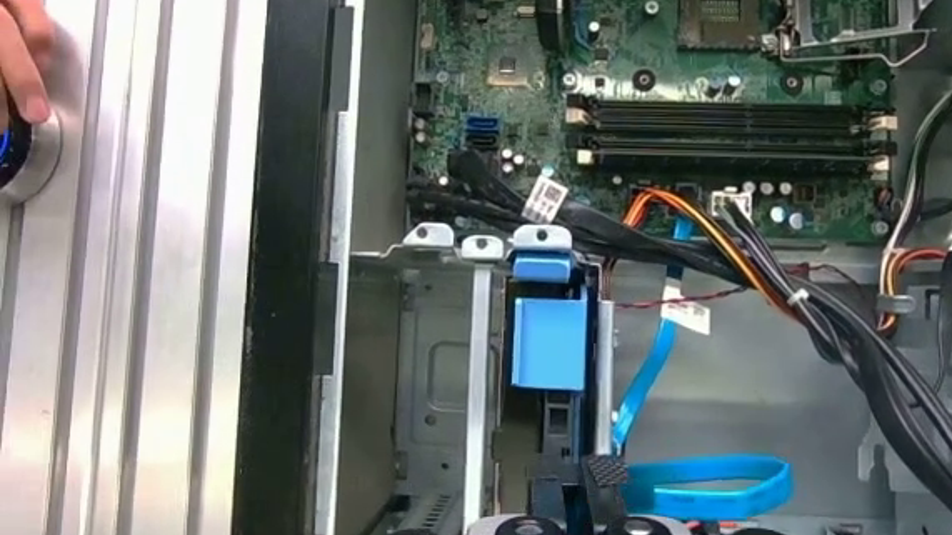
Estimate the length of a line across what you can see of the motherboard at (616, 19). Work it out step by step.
Actual span ≈ 23.7 cm
Endpoints: (421, 7), (896, 37)
Apparent span = √((896 - 421)² + (37 - 7)²) = 476 px
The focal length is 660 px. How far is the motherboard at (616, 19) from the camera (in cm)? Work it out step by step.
Depth = focal length · actual span / apparent span = 660 · 23.7 / 476 = 32.9 cm
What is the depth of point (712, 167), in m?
0.321
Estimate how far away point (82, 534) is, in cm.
35.8
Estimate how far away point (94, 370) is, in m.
0.366
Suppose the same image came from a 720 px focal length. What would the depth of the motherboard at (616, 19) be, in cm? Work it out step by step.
Depth = focal length · actual span / apparent span = 720 · 23.7 / 476 = 35.8 cm
